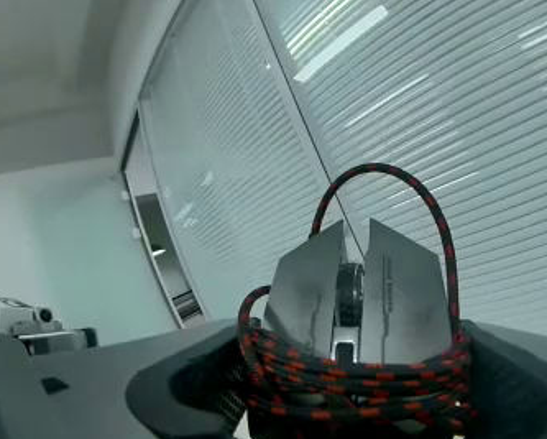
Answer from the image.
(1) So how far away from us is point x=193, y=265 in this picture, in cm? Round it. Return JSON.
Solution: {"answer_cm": 146}
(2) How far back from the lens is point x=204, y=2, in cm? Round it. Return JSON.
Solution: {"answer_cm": 92}
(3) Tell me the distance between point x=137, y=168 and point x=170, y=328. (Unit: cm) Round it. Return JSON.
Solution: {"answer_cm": 141}
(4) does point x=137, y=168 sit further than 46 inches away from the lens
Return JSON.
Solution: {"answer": true}
